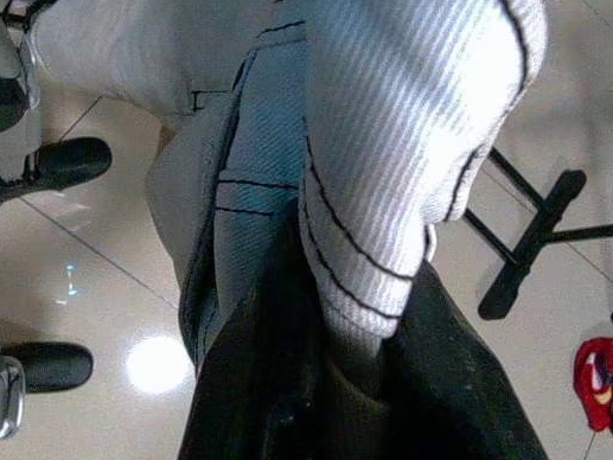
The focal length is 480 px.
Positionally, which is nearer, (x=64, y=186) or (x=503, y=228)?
(x=64, y=186)

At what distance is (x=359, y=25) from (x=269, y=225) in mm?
48

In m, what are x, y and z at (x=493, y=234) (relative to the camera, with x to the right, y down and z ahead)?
(0.346, 0.007, 0.887)

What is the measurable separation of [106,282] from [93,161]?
0.178 meters

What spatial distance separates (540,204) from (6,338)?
92.0 cm

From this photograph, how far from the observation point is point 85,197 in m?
0.694

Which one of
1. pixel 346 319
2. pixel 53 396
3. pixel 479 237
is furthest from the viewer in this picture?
pixel 479 237

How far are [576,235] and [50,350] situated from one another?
83.6 cm

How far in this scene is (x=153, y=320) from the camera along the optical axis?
2.323 ft

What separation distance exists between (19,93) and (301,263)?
425 millimetres

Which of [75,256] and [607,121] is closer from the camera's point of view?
[75,256]

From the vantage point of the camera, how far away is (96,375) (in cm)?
67.9

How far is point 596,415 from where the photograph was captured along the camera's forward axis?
35.23 inches

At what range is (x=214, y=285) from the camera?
0.109 metres

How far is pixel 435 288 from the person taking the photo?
0.066 m

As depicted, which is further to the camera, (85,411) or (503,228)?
(503,228)

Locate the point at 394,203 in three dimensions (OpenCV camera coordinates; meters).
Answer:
(0.010, -0.003, 0.056)

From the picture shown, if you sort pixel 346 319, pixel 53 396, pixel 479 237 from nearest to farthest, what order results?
pixel 346 319
pixel 53 396
pixel 479 237

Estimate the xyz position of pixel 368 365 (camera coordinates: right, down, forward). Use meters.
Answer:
(0.008, 0.017, 0.062)

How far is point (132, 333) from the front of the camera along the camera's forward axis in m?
0.698

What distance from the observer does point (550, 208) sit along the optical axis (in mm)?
906

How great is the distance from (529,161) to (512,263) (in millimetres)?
209

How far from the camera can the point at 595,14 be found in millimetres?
1017
